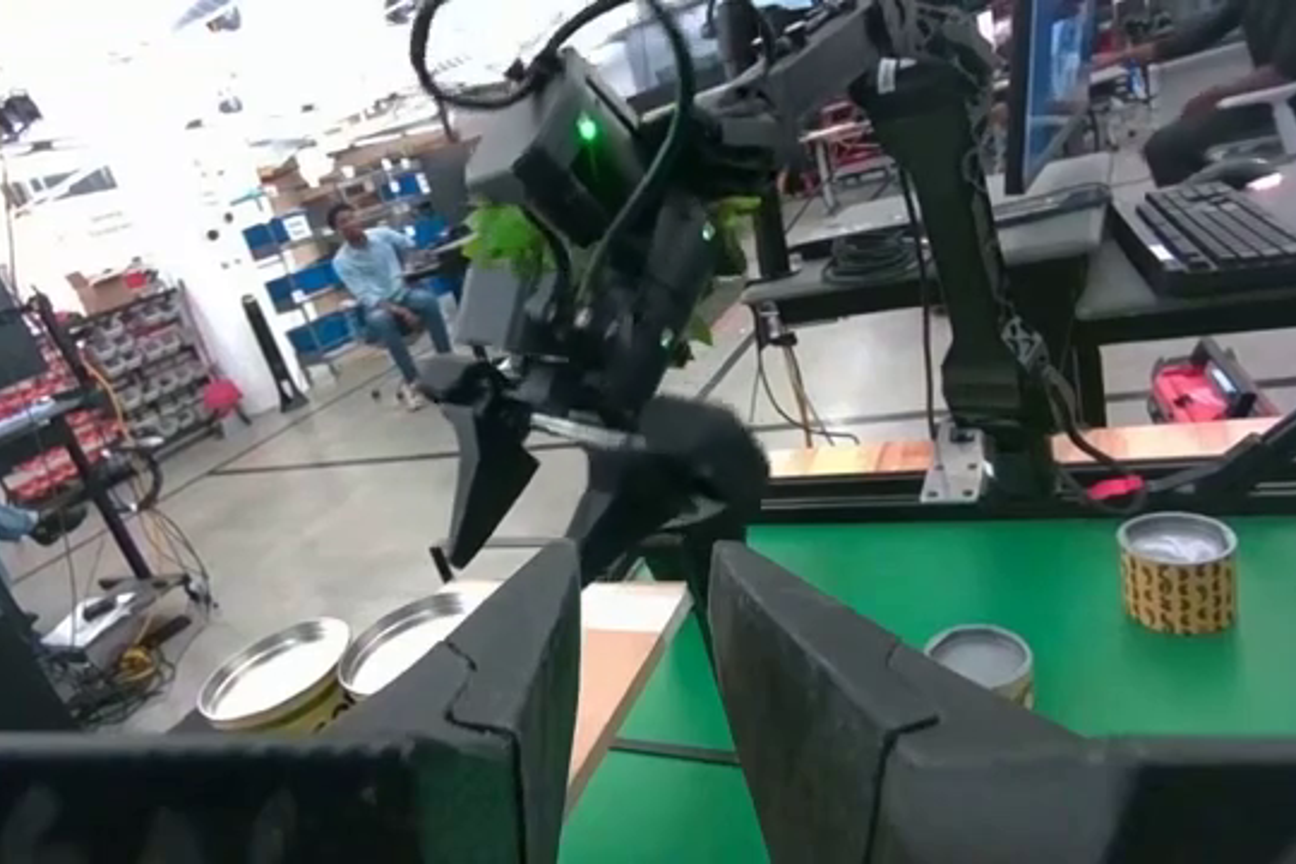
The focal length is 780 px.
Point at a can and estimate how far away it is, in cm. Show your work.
Pixel: (1174, 543)
Endpoints: (1177, 512), (1177, 634)
Apparent size = 634 - 512 = 122 px
True size ~ 8.8 cm
Distance from the camera = focal length * true size / apparent size = 780 * 8.8 / 122 = 56.3 cm
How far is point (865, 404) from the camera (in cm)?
288.8
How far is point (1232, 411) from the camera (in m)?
1.538
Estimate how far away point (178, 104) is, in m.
4.679
